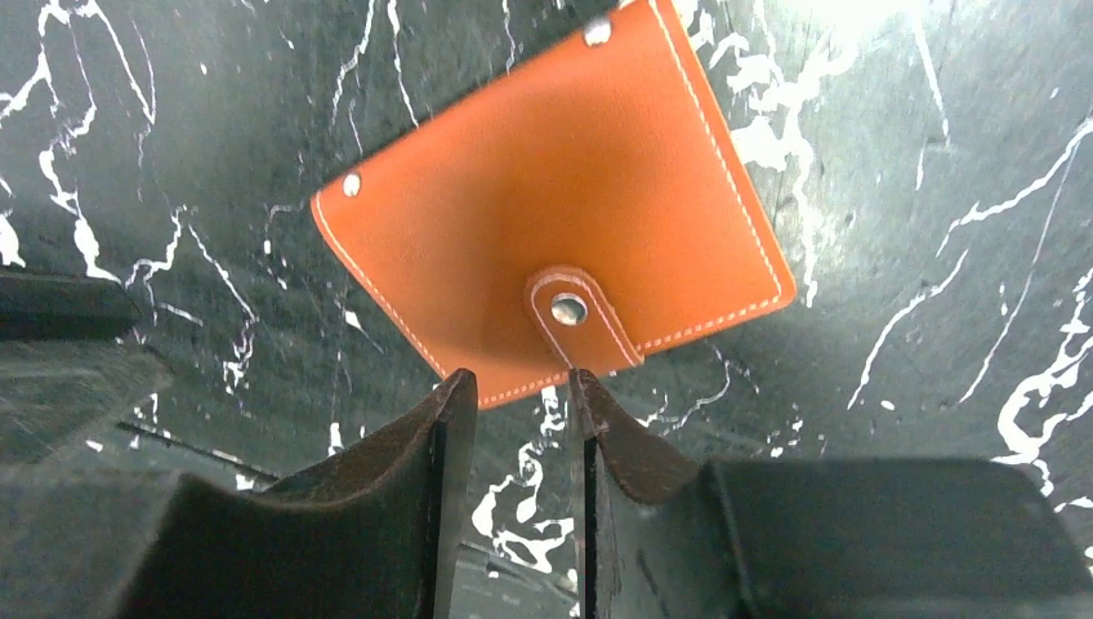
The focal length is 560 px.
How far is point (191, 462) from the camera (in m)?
0.251
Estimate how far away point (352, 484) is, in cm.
7.3
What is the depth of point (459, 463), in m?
0.126
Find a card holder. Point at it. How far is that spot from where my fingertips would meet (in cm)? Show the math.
Where the fingertips would meet: pixel (517, 381), depth ≈ 14.9 cm
Card holder: pixel (552, 235), depth ≈ 14.2 cm
Ahead = object depth − fingertip depth = 14.2 − 14.9 = -0.7 cm
Right of the fingertips ≈ 0.9 cm
Down from the fingertips ≈ -3.8 cm
Total distance = √(ahead² + right² + down²) = √((-0.7)² + 0.9² + (-3.8)²) = 4.0 cm
